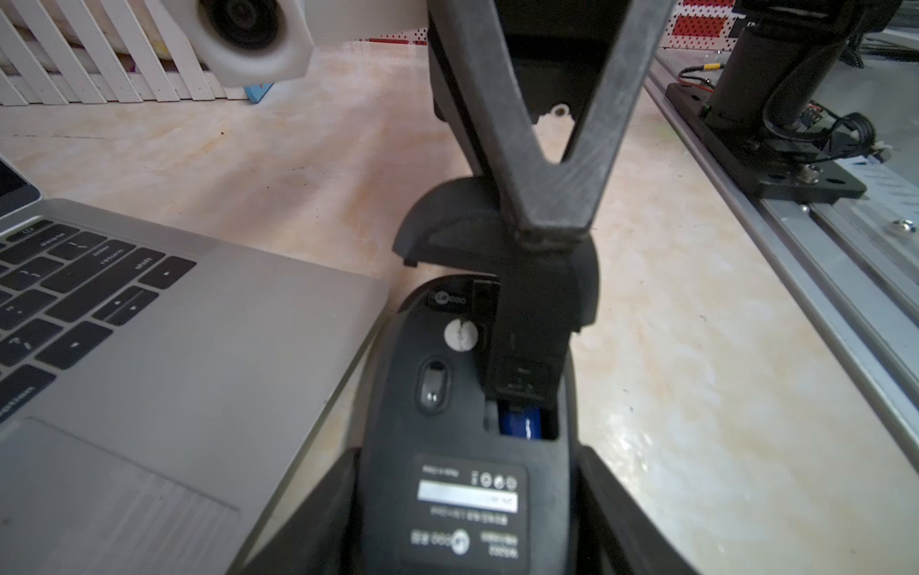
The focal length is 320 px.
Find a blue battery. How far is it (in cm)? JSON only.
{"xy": [518, 422], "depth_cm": 8.2}
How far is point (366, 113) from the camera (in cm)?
29.4
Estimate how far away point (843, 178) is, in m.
0.21
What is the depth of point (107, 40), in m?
0.27
